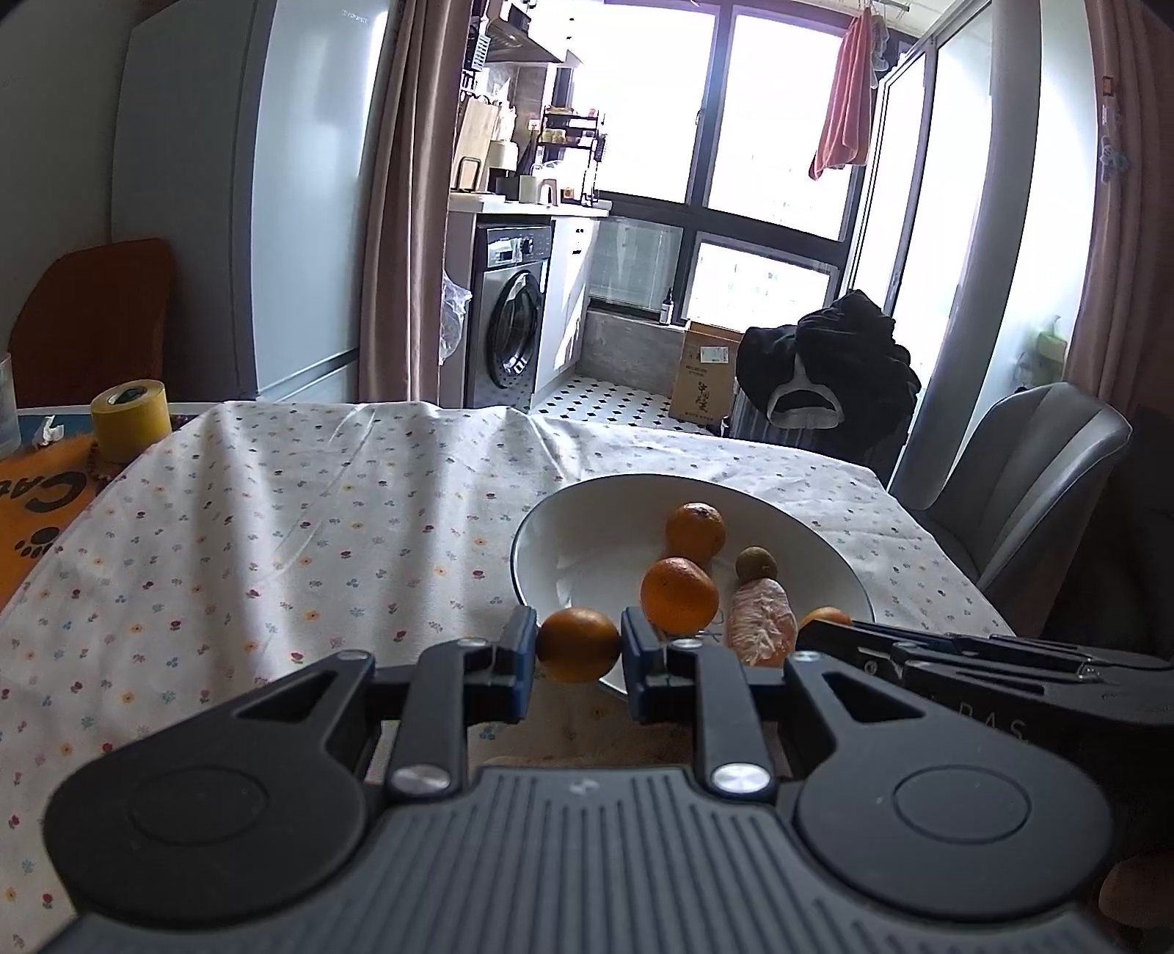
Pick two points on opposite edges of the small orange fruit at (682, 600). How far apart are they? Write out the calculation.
True size ≈ 4.2 cm
Edge pixels: (648, 571), (708, 623)
Size in pixels = √((708 − 648)² + (623 − 571)²) = 79 px
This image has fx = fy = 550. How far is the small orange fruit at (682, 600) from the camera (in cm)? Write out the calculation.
Depth = focal length × true size ÷ size in pixels = 550 × 4.2 ÷ 79 = 29.2 cm
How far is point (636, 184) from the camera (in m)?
2.522
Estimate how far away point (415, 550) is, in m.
0.317
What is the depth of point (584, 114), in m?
2.283
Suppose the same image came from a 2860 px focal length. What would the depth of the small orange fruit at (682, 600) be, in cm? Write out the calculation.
Depth = focal length × true size ÷ size in pixels = 2860 × 4.2 ÷ 79 = 152.1 cm
